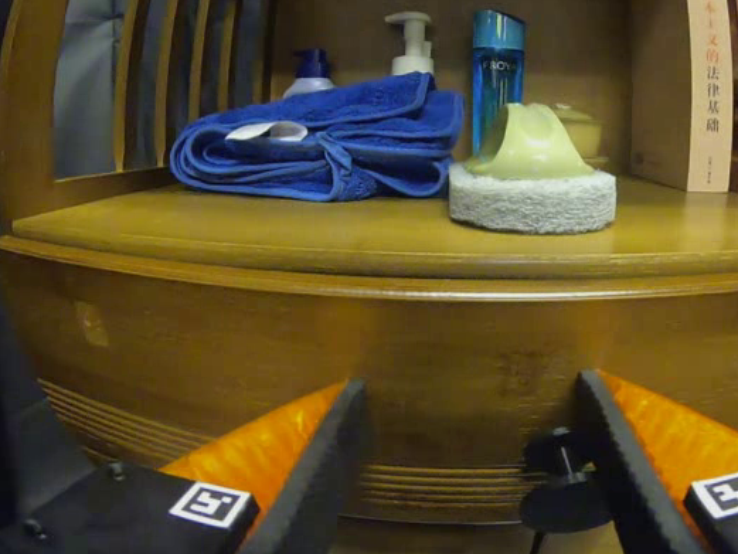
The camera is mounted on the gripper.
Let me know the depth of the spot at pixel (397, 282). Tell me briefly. 6.1 inches or so.
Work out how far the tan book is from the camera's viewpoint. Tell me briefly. 10.7 inches or so.
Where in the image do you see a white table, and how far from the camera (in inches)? I don't see a white table.
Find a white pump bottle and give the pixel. (411, 46)
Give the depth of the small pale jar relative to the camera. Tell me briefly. 15.0 inches.
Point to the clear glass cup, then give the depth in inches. I can't answer that: there isn't a clear glass cup in the photo.
